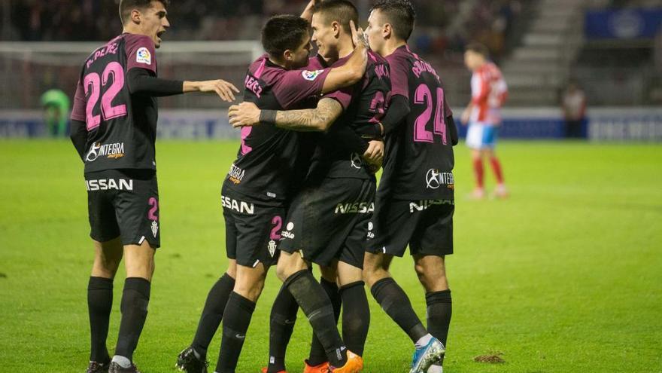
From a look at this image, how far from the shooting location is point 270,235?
1047cm

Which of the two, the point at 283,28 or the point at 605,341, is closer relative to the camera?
the point at 283,28

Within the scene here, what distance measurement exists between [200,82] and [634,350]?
3956 millimetres

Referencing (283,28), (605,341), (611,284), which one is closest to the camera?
(283,28)

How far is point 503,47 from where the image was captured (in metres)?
67.9

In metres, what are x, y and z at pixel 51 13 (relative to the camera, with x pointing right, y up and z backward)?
(-9.97, 6.17, -64.56)

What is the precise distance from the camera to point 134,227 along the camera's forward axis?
1066 centimetres

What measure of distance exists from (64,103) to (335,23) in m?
45.4

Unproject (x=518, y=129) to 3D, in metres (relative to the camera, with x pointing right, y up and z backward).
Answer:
(6.16, 1.85, -59.47)

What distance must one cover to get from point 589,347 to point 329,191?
2986 millimetres

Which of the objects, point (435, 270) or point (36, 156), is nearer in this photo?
point (435, 270)

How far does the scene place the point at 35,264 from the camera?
18422 mm

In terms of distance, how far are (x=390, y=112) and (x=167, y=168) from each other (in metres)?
28.1

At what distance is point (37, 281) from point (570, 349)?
607cm

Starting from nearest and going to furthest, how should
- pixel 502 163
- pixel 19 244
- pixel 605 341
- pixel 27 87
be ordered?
pixel 605 341 < pixel 19 244 < pixel 502 163 < pixel 27 87

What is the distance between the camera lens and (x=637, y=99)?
58219 millimetres

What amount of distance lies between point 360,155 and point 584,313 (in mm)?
4655

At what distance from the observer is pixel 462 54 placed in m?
63.7

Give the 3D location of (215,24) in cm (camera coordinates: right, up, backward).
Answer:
(-437, 612, -6850)

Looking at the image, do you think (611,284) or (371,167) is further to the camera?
(611,284)

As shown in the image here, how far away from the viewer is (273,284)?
1695 centimetres

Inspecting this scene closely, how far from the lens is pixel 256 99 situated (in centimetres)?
1029

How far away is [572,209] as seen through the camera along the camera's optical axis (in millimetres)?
27266
